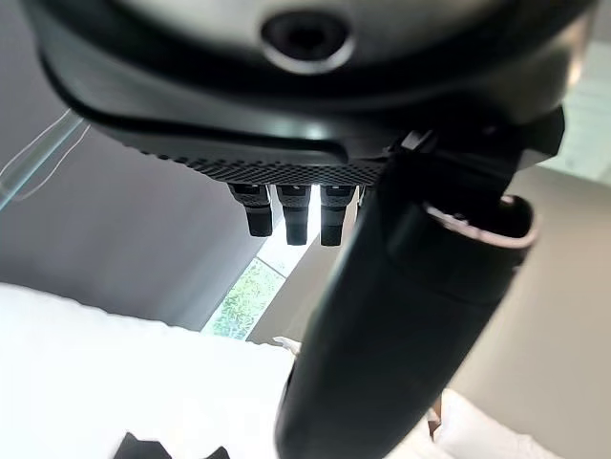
- point [393, 414] distance to camera: 7.1 cm.
- point [307, 427]/point [492, 168] farther from lens: Point [307, 427].
- distance from camera to point [340, 429]: 7.4 cm.
